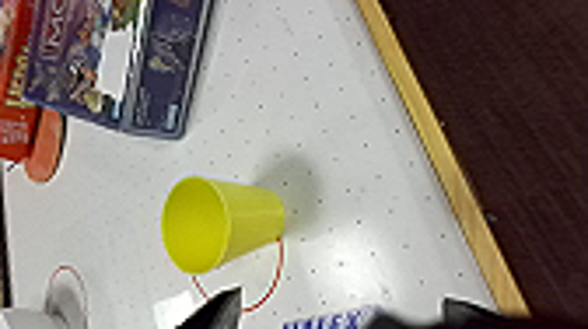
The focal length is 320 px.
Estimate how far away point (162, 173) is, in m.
0.370
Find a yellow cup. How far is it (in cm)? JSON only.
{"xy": [197, 236], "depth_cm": 26.1}
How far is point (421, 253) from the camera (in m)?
0.214
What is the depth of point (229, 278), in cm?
30.8
